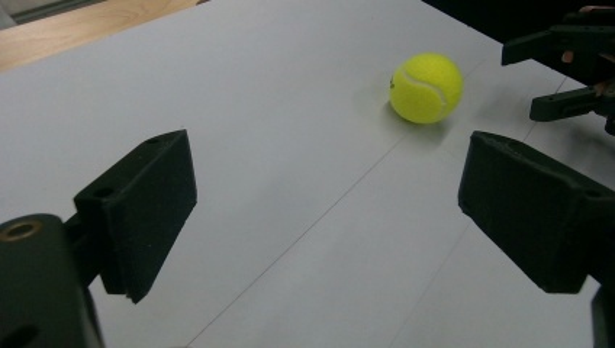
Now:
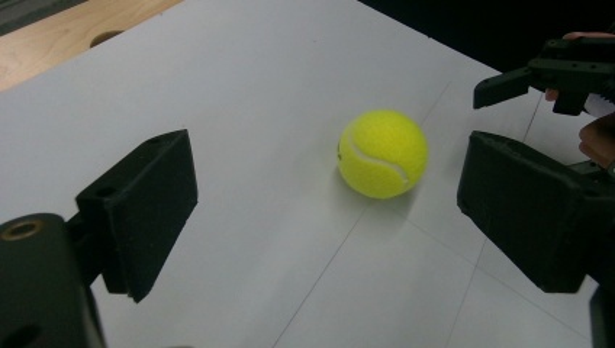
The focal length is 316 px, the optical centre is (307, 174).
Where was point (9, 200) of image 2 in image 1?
[146, 90]
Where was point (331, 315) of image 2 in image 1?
[377, 195]
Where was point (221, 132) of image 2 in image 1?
[296, 68]
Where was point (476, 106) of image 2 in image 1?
[503, 63]
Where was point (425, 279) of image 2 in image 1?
[452, 186]
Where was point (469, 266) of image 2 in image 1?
hidden
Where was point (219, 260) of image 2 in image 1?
[294, 147]
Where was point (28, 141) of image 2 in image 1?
[157, 56]
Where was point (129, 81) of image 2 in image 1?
[228, 27]
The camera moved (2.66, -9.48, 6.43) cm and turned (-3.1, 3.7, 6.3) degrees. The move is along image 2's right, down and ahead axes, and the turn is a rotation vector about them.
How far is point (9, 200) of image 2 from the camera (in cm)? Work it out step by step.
In image 1: (146, 90)
Lens distortion: small
Corrected for the turn = (146, 90) rotated by (3.1, -3.7, -6.3) degrees = (107, 88)
Parallax in y = 88 - 200 = -112 px
Pixels from centre = 88 - 174 = -86 px
Depth = (focal length × move down - pixels from centre × move ahead) / parallax = (316 × (-9.48) - (-86) × 6.43) / (-112) = (-2995.68 - (-552.98)) / (-112) = -2442.7 / (-112) = 21.8 cm
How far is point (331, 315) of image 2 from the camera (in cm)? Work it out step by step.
In image 1: (377, 195)
Lens distortion: small
Corrected for the turn = (377, 195) rotated by (3.1, -3.7, -6.3) degrees = (357, 171)
Parallax in y = 171 - 315 = -144 px
Pixels from centre = 171 - 174 = -3 px
Depth = (focal length × move down - pixels from centre × move ahead) / parallax = (316 × (-9.48) - (-3) × 6.43) / (-144) = (-2995.68 - (-19.29)) / (-144) = -2976.39 / (-144) = 20.7 cm
